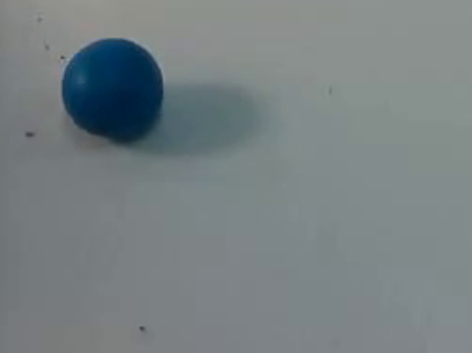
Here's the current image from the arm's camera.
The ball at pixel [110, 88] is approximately 0.041 m in width.
